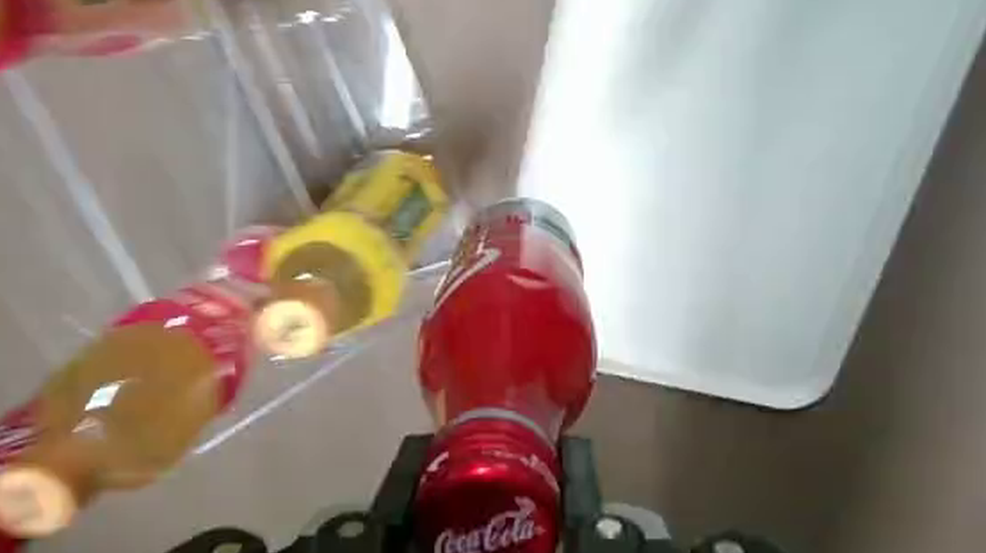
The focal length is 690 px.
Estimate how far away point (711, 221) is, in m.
0.492
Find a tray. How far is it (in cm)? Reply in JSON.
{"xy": [766, 79], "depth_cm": 45.5}
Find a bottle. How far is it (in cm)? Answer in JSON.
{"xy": [504, 329], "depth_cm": 17.5}
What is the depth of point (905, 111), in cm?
45.9
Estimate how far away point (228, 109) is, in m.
0.479
